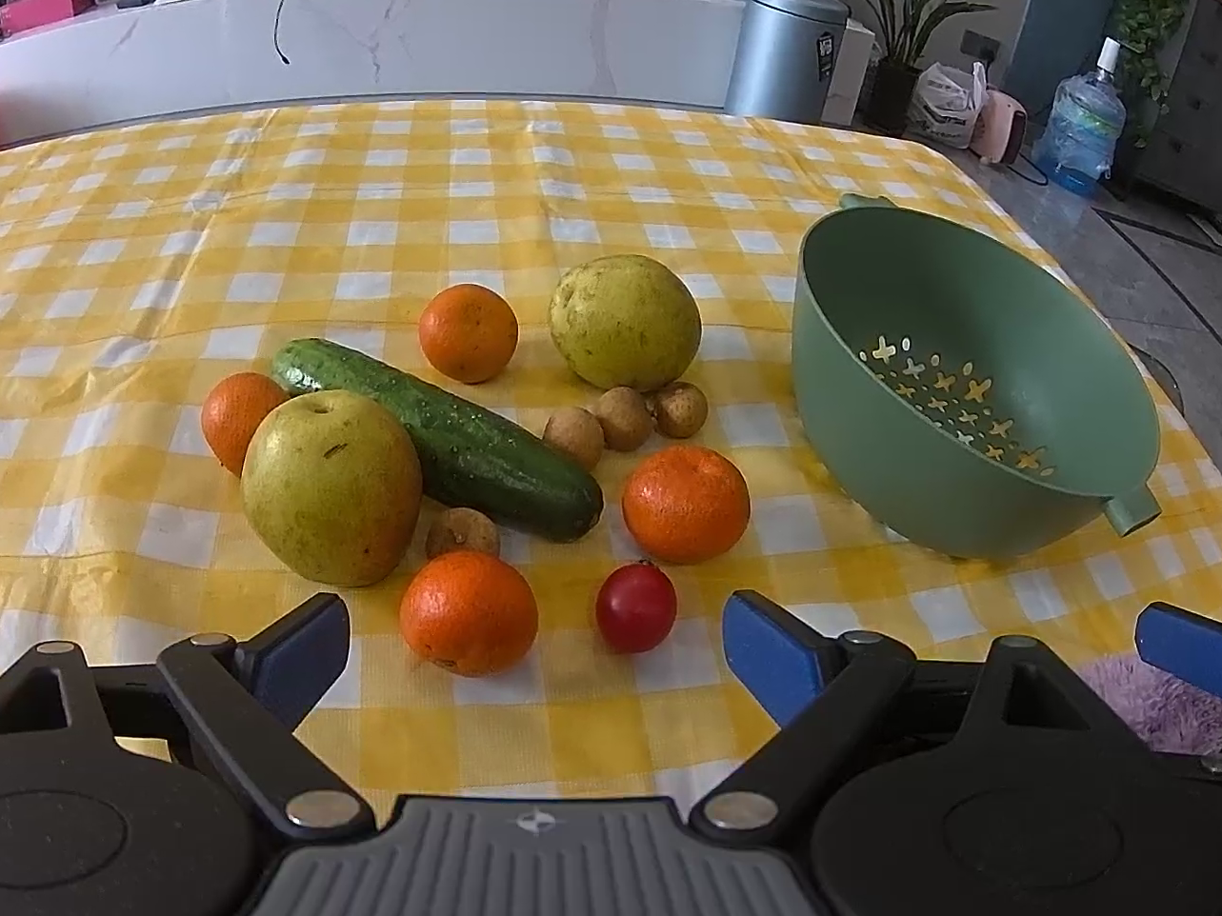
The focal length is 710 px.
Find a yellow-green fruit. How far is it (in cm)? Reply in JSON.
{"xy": [624, 320], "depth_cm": 28.6}
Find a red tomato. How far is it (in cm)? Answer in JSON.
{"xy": [634, 607], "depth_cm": 23.0}
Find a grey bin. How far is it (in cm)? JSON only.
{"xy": [793, 28], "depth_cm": 132.9}
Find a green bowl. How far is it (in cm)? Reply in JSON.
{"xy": [972, 406], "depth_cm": 34.5}
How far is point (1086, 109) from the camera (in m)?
1.597
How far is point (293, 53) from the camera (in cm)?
145.8
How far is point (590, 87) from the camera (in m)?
1.629
